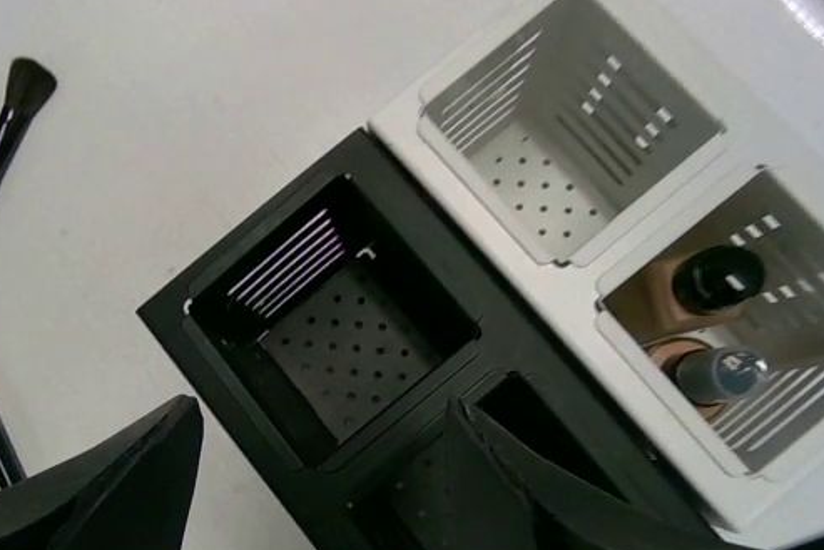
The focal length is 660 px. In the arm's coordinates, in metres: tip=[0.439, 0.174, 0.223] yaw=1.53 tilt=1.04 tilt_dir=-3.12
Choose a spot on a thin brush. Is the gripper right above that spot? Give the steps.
Thin brush: pixel (32, 84)
Going straight down, the gripper lands at: (352, 423)
Offset right in the image: about -0.203 m
Offset up in the image: about 0.201 m
Image right, in the arm's axes = (cos(yaw), sin(yaw)) = (cos(1.53), sin(1.53)) = (0.041, 0.999)
Image up, in the arm's axes = (-sin(yaw), cos(yaw)) = (-0.999, 0.041)
Move = offset right * image right + offset up * image up = -0.203 * (0.041, 0.999) + 0.201 * (-0.999, 0.041) = (-0.209, -0.195) m
Target = tip + move = (0.439, 0.174) + (-0.209, -0.195) = (0.230, -0.021) m
Length of the move = sqrt((-0.209)^2 + (-0.195)^2) = 0.286 m
Lined up (within 0.02 m)? 0.286 >= 0.02, so no
